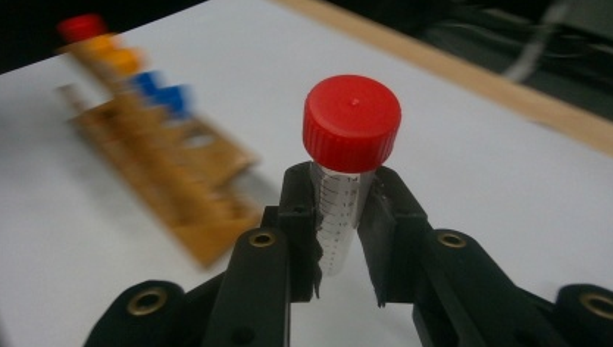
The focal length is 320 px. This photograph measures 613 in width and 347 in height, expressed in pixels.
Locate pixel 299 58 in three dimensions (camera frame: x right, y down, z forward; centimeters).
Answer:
(-1.0, -16.4, 45.3)

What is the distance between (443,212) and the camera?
29.4cm

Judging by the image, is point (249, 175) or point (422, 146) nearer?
point (249, 175)

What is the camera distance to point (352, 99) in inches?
2.47

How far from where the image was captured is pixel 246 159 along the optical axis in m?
0.217

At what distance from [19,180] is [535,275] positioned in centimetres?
47.4

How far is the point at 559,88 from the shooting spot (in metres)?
1.441

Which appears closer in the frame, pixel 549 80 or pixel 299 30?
pixel 299 30

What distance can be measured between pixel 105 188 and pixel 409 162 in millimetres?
303

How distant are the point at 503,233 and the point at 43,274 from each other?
38.4 cm

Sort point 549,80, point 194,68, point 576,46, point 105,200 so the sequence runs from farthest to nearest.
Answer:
point 576,46, point 549,80, point 194,68, point 105,200

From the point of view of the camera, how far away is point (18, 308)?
0.235m

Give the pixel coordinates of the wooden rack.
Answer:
(158, 152)

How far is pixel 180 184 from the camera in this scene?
11.42 inches

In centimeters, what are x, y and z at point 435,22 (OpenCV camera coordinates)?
(73.9, -86.2, 181.3)

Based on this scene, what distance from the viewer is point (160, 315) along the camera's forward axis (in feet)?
0.173

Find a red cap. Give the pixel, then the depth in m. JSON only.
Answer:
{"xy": [352, 121], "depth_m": 0.060}

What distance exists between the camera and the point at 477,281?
0.187 ft

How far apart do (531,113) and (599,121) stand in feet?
0.273
